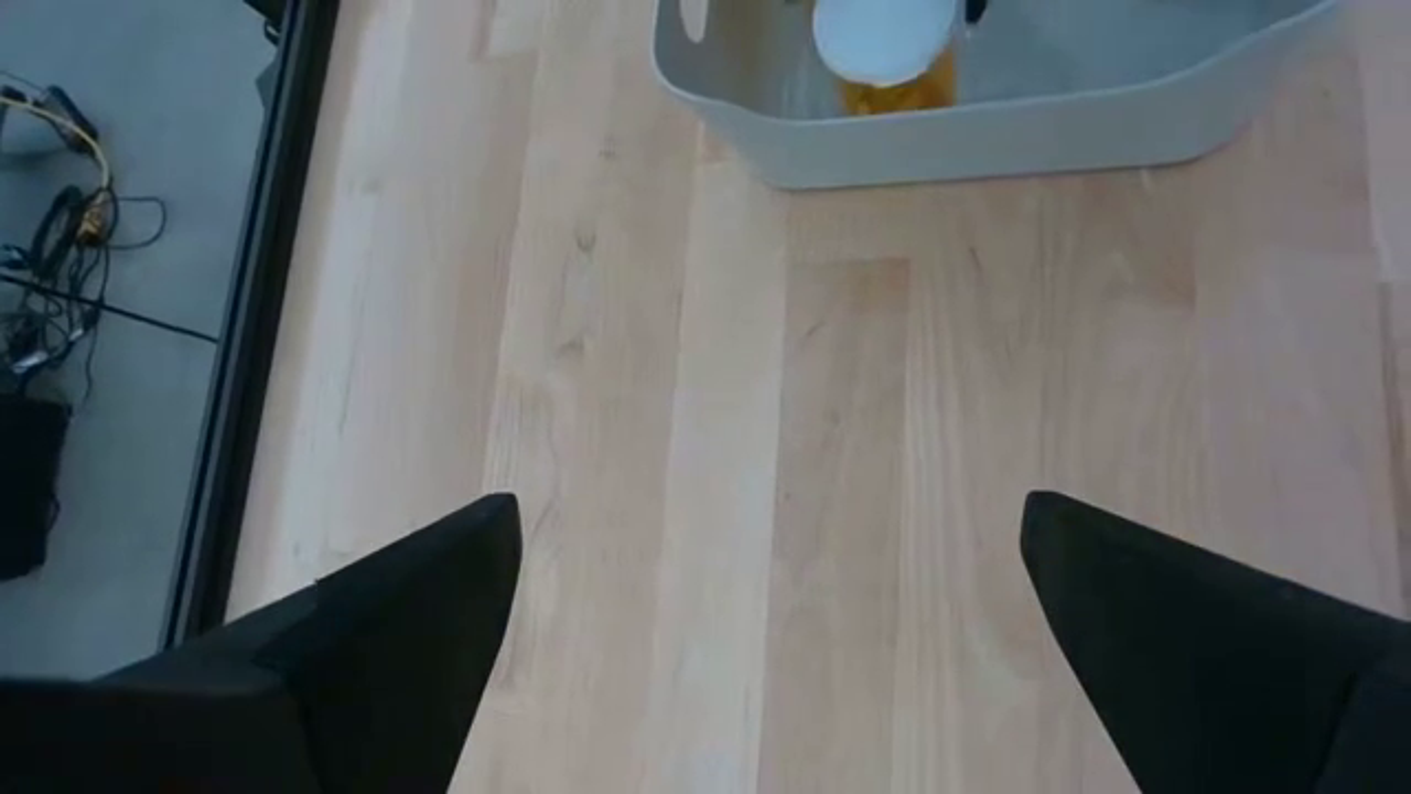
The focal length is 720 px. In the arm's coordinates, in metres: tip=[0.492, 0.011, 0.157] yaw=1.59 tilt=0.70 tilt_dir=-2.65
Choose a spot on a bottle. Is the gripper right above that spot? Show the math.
Bottle: at (878, 36)
Spot straight below the gripper: (903, 565)
Error right in the picture ~ 0.013 m (measured parallel to the ground, though from here the point appears left of the landing spot)
Error up in the picture ~ 0.156 m
Picture right, in the arm's axes = (cos(yaw), sin(yaw)) = (cos(1.59), sin(1.59)) = (-0.019, 1.000)
Picture up, in the arm's axes = (-sin(yaw), cos(yaw)) = (-1.000, -0.019)
Move = error right * picture right + error up * picture up = 0.013 * (-0.019, 1.000) + 0.156 * (-1.000, -0.019) = (-0.156, 0.010) m
New position = tip + move = (0.492, 0.011) + (-0.156, 0.010) = (0.336, 0.021) m
Length of the move = sqrt((-0.156)**2 + 0.010**2) = 0.156 m
Lined up (within 0.02 m)? 0.156 >= 0.02, so no
